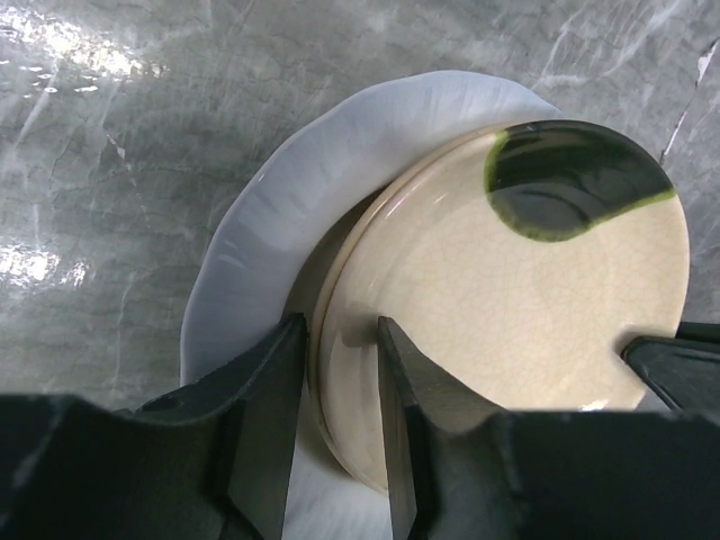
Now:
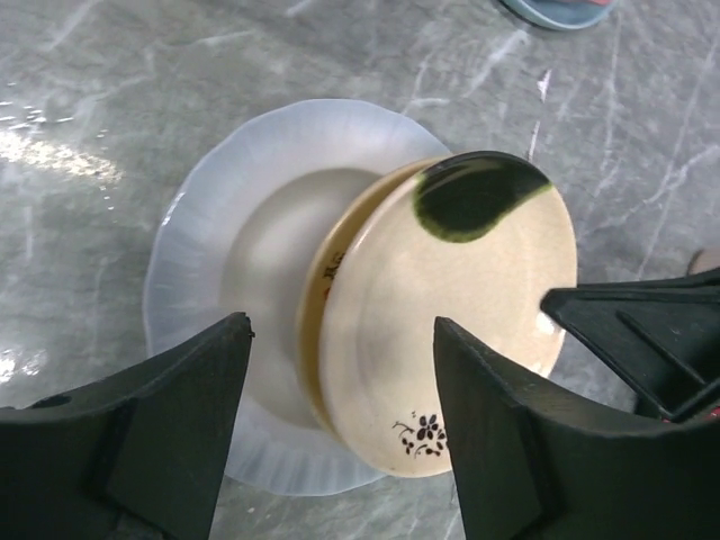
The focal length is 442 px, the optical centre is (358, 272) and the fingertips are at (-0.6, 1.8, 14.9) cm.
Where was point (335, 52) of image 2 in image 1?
[456, 3]
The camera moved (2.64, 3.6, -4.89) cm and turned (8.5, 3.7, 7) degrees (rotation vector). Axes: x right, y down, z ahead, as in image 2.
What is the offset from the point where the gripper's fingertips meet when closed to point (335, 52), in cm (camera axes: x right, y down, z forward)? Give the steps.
In image 1: (456, 3)
Lens distortion: small
Without the rotation = (456, 3) rotated by (-8.5, -3.7, -7) degrees = (394, 81)
Parallax in x = 394 - 335 = 59 px
Pixels from centre = 394 - 358 = 36 px
Depth = (focal length * move right - pixels from centre * move ahead) / parallax = (442 * 2.64 - 36 * (-4.89)) / 59 = (1166.88 - (-176.04)) / 59 = 1342.92 / 59 = 22.8 cm
Right of the camera = (x - centre x) * depth / focal length = (335 - 358) * 22.8 / 442 = -1.2 cm
Down from the camera = (y - centre y) * depth / focal length = (52 - 272) * 22.8 / 442 = -11.3 cm
From the fingertips = (right, down, depth) - fingertips = (-1.2, -11.3, 22.8) - (-0.6, 1.8, 14.9) = (-0.6, -13.1, 7.9) cm
Between the fingers? no
